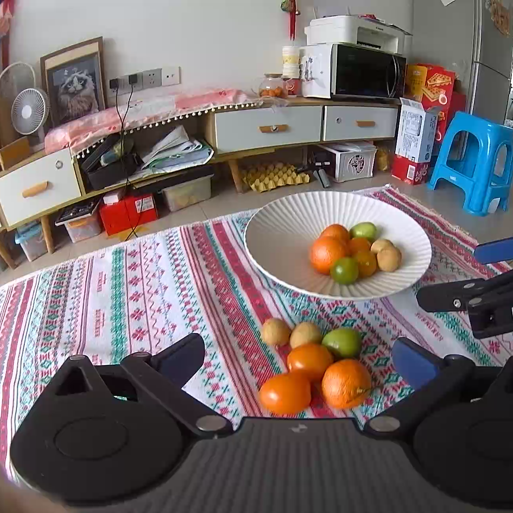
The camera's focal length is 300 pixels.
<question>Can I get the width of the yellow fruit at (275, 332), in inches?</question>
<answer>Around 1.0 inches, I'd say.</answer>
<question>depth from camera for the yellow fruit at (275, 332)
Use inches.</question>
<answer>9.6 inches from the camera.</answer>
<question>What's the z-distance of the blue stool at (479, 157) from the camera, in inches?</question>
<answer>About 43.4 inches.</answer>
